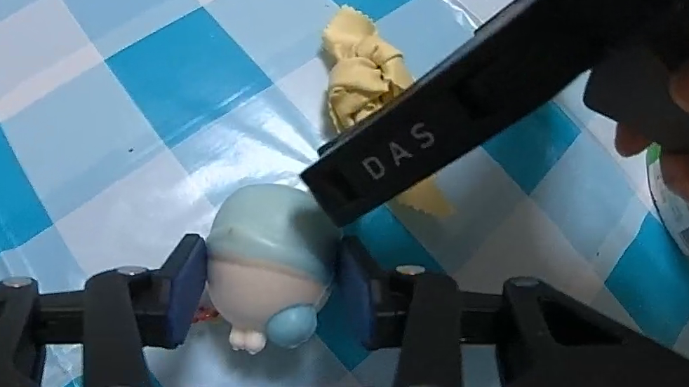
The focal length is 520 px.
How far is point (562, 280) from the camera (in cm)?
20.0
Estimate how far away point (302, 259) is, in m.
0.141
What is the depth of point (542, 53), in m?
0.099
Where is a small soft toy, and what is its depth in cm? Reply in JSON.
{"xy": [272, 245], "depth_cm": 14.1}
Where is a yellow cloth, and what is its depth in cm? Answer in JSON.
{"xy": [370, 71], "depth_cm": 21.5}
